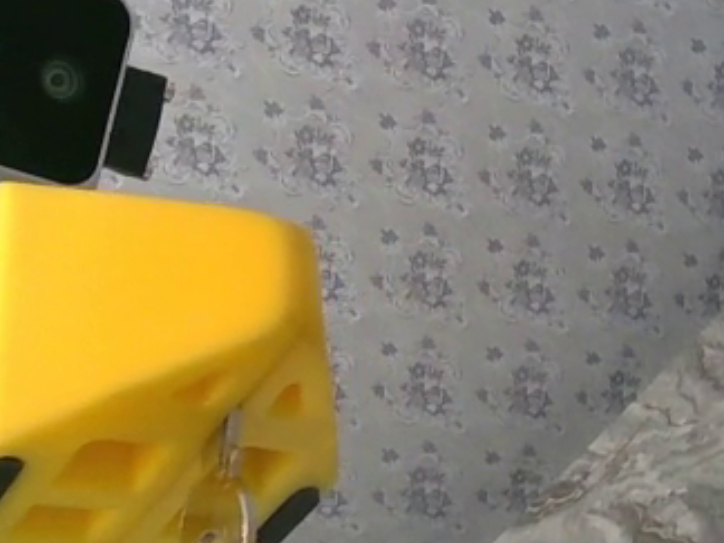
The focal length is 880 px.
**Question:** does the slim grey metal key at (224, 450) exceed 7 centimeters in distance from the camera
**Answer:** yes

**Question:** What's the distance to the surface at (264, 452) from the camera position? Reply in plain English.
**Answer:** 11.6 centimeters from the camera.

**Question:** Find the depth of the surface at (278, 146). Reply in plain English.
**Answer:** The surface at (278, 146) sits about 64.6 centimeters away.

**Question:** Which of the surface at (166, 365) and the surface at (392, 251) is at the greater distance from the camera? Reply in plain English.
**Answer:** My answer is the surface at (392, 251).

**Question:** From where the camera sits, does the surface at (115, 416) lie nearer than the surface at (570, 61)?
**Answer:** yes

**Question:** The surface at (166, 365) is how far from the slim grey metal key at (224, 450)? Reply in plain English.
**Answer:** That's roughly 1.8 centimeters.

